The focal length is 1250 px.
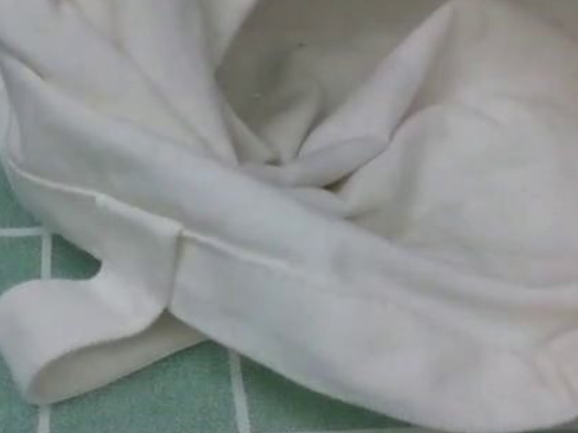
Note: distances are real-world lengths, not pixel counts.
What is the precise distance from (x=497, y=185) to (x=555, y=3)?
60 mm

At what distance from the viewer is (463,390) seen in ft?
0.89

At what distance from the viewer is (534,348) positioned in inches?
11.02

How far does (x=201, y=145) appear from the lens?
0.28m

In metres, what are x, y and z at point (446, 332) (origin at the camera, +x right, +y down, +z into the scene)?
(0.033, 0.025, 0.277)

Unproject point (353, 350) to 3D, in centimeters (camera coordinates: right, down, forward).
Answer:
(1.3, 2.8, 27.0)

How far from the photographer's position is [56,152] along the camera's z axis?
28.6 centimetres

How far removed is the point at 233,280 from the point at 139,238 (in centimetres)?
2.5

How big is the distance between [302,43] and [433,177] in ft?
0.22

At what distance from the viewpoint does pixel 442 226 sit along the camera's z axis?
0.34m

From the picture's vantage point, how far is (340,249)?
0.888 feet

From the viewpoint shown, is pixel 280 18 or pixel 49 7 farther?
pixel 280 18

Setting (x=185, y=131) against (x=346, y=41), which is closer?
(x=185, y=131)

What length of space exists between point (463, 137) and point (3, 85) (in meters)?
0.13

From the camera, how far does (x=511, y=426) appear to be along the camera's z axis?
26.8 cm

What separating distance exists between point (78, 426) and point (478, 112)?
0.15m

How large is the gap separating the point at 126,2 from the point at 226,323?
0.249 feet

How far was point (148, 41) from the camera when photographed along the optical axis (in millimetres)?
282

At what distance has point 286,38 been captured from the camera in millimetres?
395

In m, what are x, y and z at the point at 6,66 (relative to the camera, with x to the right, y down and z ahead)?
(-0.065, -0.035, 0.285)

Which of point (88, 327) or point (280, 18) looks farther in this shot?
point (280, 18)
